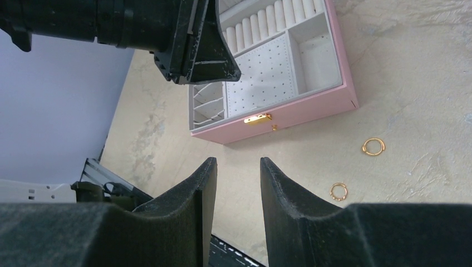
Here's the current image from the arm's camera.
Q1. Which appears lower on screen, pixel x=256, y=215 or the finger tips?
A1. Pixel x=256, y=215.

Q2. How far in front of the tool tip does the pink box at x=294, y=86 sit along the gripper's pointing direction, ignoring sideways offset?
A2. 14.6cm.

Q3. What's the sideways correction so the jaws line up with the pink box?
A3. Right by 6.6cm.

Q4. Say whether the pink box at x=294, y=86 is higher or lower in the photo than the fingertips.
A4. Higher.

